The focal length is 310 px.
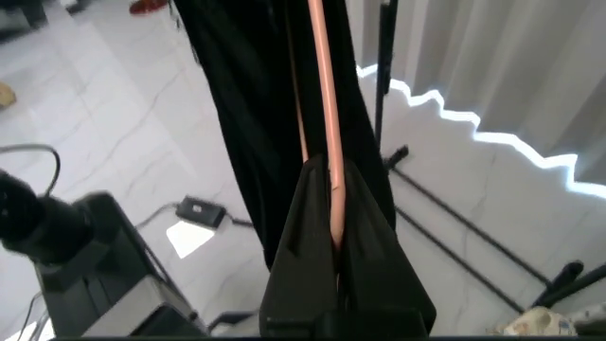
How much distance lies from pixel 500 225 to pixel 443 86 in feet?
2.29

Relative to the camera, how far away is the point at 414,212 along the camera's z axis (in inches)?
48.35

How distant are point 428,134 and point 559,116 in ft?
1.57

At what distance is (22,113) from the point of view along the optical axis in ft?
6.74

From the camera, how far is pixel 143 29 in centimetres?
231.4

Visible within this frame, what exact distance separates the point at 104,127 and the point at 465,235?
1.96m

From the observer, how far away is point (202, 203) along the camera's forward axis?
4.396 feet

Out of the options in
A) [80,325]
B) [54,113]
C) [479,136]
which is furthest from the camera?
[54,113]

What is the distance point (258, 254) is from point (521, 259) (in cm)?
95.0

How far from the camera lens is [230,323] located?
880 millimetres

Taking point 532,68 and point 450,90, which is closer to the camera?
point 532,68

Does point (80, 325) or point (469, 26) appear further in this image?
point (469, 26)

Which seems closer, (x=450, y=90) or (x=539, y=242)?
(x=539, y=242)

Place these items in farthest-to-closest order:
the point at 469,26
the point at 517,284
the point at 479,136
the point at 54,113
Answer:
1. the point at 54,113
2. the point at 479,136
3. the point at 469,26
4. the point at 517,284

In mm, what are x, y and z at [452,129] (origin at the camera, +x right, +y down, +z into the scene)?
(702, -199, 1422)

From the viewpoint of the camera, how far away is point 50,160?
5.622ft

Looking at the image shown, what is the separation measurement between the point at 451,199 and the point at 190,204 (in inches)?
43.50

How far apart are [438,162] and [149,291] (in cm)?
125.2

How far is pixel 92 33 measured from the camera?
8.036ft

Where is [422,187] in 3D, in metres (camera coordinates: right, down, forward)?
(0.511, 0.065, 1.290)

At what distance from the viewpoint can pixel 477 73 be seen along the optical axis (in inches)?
50.04

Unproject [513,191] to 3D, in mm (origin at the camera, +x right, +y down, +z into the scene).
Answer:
(843, 80, 1205)

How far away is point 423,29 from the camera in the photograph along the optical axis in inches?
51.51
